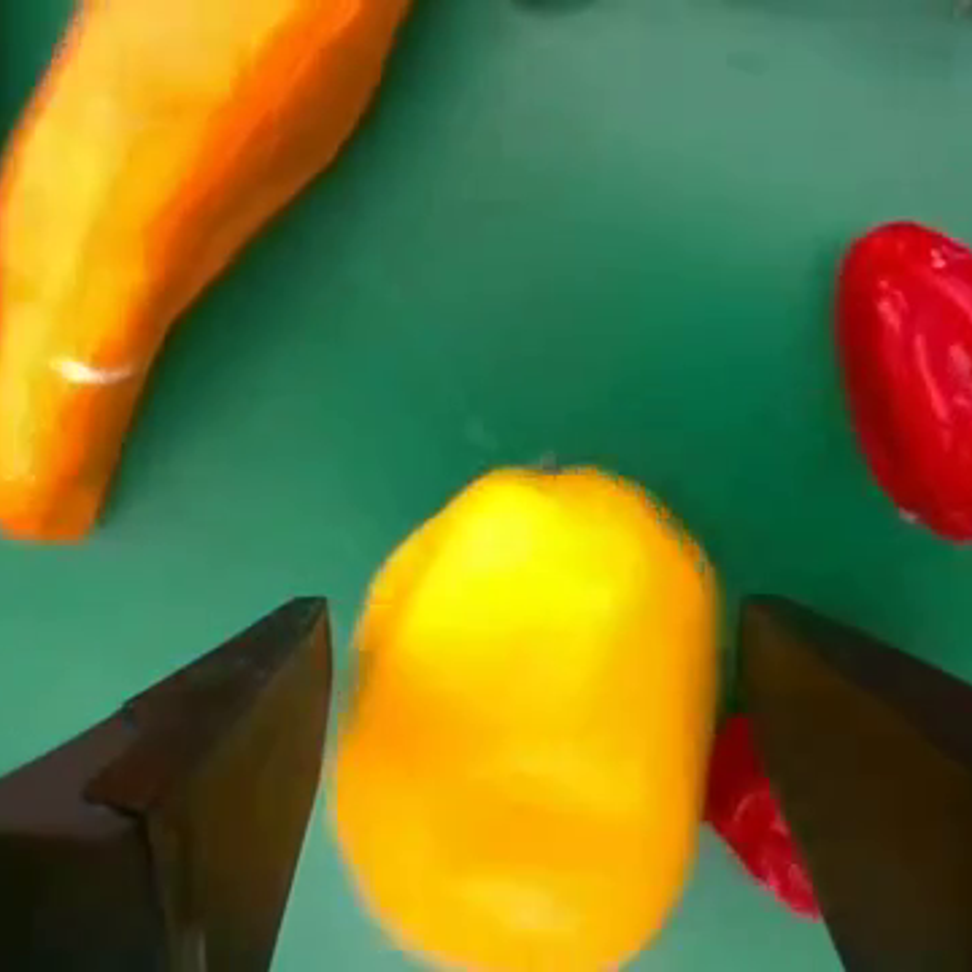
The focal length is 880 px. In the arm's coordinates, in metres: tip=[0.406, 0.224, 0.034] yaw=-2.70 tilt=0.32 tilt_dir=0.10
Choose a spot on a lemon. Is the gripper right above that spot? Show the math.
Lemon: pixel (525, 716)
Going straight down, the gripper lands at: (551, 637)
Error right in the image ≈ 0.001 m
Error up in the image ≈ -0.002 m
Image right, in the arm's axes = (cos(yaw), sin(yaw)) = (cos(-2.70), sin(-2.70)) = (-0.904, -0.427)
Image up, in the arm's axes = (-sin(yaw), cos(yaw)) = (0.427, -0.904)
Move = error right × image right + error up × image up = 0.001 × (-0.904, -0.427) + (-0.002) × (0.427, -0.904) = (-0.002, 0.001) m
Target = tip + move = (0.406, 0.224) + (-0.002, 0.001) = (0.404, 0.225) m
Distance to move = √((-0.002)² + 0.001²) = 0.002 m
Lined up (within 0.02 m)? 0.002 < 0.02, so yes
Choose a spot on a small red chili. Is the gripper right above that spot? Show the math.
Small red chili: pixel (954, 379)
Going straight down, the gripper lands at: (551, 637)
Error right in the image ≈ 0.044 m
Error up in the image ≈ 0.032 m
Image right, in the arm's axes = (cos(yaw), sin(yaw)) = (cos(-2.70), sin(-2.70)) = (-0.904, -0.427)
Image up, in the arm's axes = (-sin(yaw), cos(yaw)) = (0.427, -0.904)
Move = error right × image right + error up × image up = 0.044 × (-0.904, -0.427) + 0.032 × (0.427, -0.904) = (-0.026, -0.048) m
Target = tip + move = (0.406, 0.224) + (-0.026, -0.048) = (0.380, 0.176) m
Distance to move = √((-0.026)² + (-0.048)²) = 0.055 m
Lined up (within 0.02 m)? 0.055 ≥ 0.02, so no
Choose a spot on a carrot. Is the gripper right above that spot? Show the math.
Carrot: pixel (157, 220)
Going straight down, the gripper lands at: (551, 637)
Error right in the image ≈ -0.053 m
Error up in the image ≈ 0.051 m
Image right, in the arm's axes = (cos(yaw), sin(yaw)) = (cos(-2.70), sin(-2.70)) = (-0.904, -0.427)
Image up, in the arm's axes = (-sin(yaw), cos(yaw)) = (0.427, -0.904)
Move = error right × image right + error up × image up = -0.053 × (-0.904, -0.427) + 0.051 × (0.427, -0.904) = (0.070, -0.023) m
Target = tip + move = (0.406, 0.224) + (0.070, -0.023) = (0.476, 0.201) m
Distance to move = √(0.070² + (-0.023)²) = 0.074 m
Lined up (within 0.02 m)? 0.074 ≥ 0.02, so no
